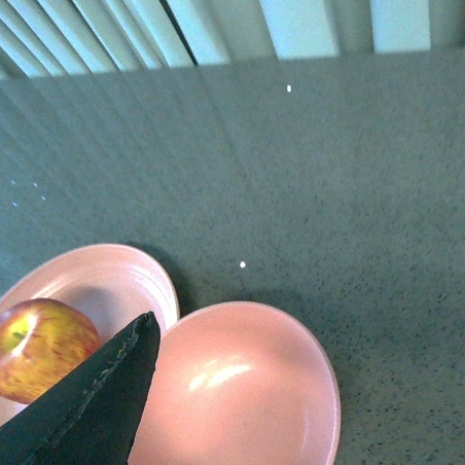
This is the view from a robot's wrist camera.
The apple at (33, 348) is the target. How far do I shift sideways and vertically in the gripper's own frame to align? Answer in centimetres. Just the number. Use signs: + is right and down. (-17.1, 13.3)
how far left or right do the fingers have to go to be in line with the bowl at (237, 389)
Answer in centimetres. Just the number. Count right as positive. -3.8
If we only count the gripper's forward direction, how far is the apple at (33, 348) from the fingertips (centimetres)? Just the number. 11.7
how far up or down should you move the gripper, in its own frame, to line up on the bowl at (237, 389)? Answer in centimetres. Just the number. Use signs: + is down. 16.9
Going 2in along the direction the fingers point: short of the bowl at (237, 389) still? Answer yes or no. Yes
